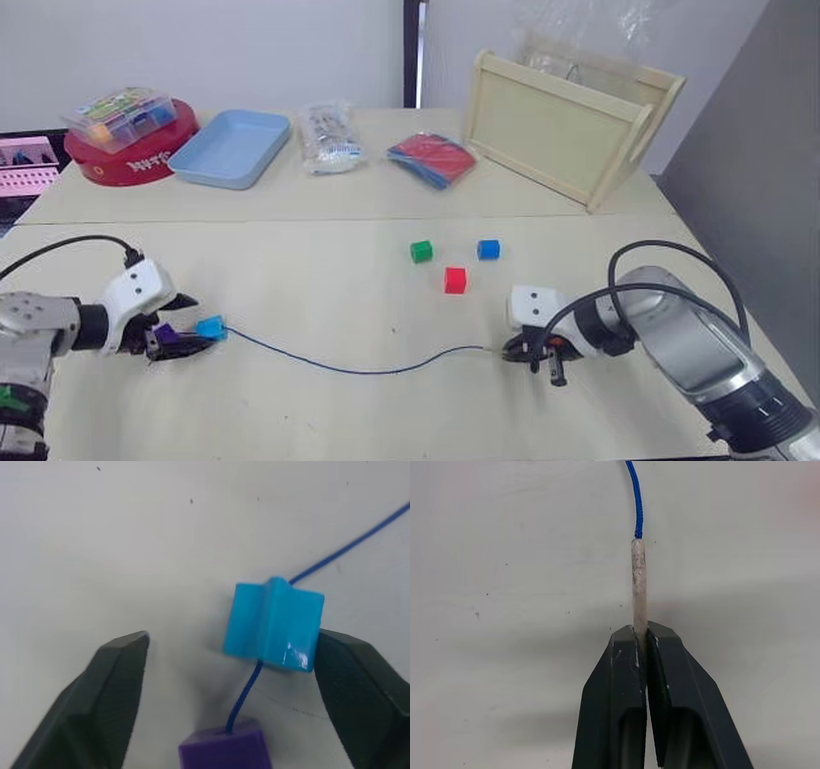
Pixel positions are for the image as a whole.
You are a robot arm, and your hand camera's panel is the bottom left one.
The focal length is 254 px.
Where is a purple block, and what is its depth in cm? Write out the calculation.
Location: (223, 749)
Endpoints: (181, 743), (265, 743)
Span in pixels = 265 - 181 = 84 px
Physical span ≈ 2.8 cm
Depth = focal length * physical span / span in pixels = 254 * 2.8 / 84 = 8.5 cm
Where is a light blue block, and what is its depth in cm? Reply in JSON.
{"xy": [273, 624], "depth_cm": 8.5}
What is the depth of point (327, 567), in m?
0.114
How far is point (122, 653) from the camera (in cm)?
7.3
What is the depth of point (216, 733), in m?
0.090
